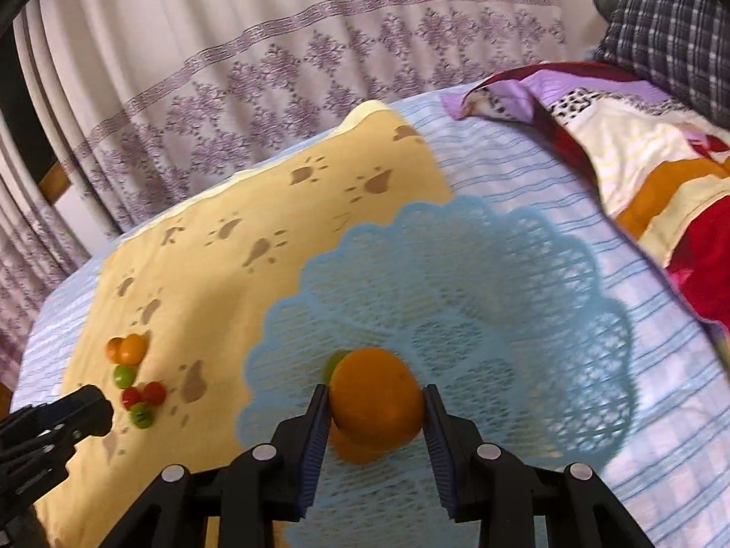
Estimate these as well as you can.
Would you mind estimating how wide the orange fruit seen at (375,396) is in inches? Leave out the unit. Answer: 1.3
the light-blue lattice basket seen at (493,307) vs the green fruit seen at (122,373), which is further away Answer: green fruit
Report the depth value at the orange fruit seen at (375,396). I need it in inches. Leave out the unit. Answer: 4.2
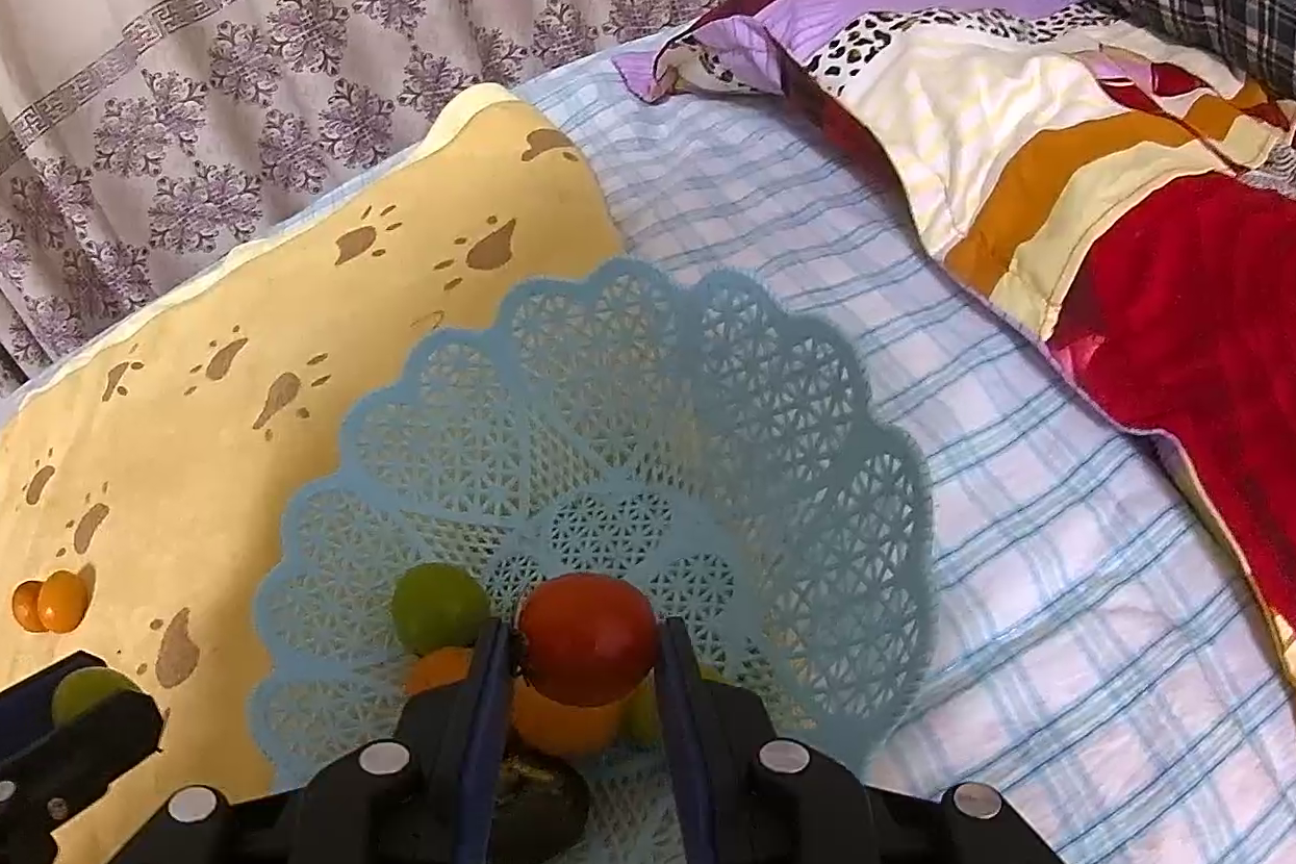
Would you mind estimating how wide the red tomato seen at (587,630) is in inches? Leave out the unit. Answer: 0.9
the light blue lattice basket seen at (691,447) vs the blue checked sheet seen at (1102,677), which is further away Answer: light blue lattice basket
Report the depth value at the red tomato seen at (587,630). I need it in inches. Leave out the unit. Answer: 4.4
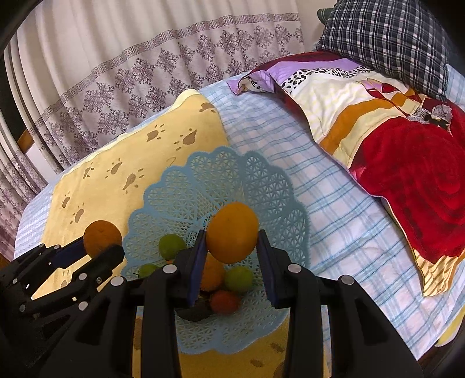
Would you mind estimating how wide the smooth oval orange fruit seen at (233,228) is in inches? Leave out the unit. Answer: 1.6
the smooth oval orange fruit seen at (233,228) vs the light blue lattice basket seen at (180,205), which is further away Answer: light blue lattice basket
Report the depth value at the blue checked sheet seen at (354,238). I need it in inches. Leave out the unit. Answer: 6.1
